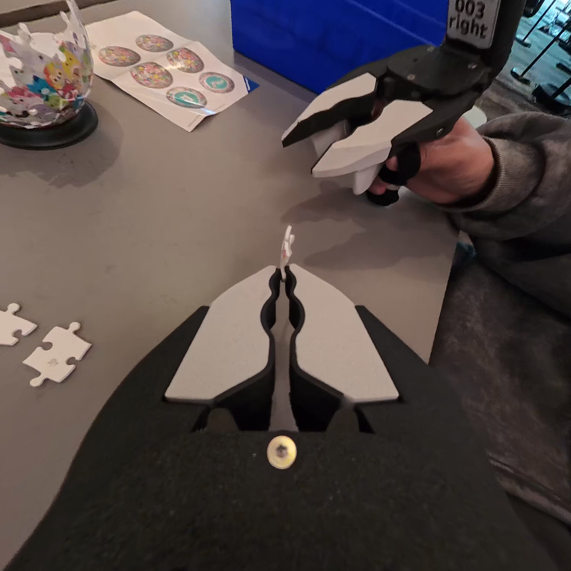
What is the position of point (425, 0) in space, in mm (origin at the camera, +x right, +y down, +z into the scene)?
(215, -439, 369)

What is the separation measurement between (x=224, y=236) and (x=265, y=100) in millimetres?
233

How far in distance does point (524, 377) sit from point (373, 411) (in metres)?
0.307

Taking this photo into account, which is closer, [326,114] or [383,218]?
[326,114]

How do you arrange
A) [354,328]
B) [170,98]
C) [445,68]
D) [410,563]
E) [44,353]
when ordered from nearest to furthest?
[410,563], [354,328], [44,353], [445,68], [170,98]

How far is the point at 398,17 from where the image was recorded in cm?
39.0

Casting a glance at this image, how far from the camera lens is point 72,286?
0.180 meters

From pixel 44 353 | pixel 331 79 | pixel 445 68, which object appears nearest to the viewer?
pixel 44 353

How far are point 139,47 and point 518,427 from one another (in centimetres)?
61.4

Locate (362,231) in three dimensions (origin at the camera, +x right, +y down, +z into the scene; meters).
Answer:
(0.087, -0.061, 0.270)

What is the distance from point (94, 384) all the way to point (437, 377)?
0.643ft

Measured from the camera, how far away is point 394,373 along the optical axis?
0.227 ft

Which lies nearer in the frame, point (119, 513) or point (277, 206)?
point (119, 513)

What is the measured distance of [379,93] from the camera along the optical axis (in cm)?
20.9

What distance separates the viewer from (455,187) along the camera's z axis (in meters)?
0.238

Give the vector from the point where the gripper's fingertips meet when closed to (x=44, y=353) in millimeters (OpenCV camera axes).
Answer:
(-157, 54, 14)

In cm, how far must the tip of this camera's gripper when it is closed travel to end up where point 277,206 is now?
13.6

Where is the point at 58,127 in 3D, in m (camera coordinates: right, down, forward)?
(-0.212, -0.147, 0.223)

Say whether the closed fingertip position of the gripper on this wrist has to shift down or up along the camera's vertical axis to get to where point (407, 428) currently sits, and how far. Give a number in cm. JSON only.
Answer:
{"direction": "down", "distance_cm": 4.3}

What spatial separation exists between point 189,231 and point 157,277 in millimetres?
52

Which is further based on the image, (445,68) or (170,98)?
(170,98)

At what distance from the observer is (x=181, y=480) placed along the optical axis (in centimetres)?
4.5

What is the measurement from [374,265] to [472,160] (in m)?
0.123

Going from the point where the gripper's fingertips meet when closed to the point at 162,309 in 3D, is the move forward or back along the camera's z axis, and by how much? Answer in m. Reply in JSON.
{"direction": "forward", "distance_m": 0.044}

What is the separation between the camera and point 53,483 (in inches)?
5.34

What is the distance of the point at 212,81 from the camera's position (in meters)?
0.319

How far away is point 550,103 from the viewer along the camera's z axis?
2402mm
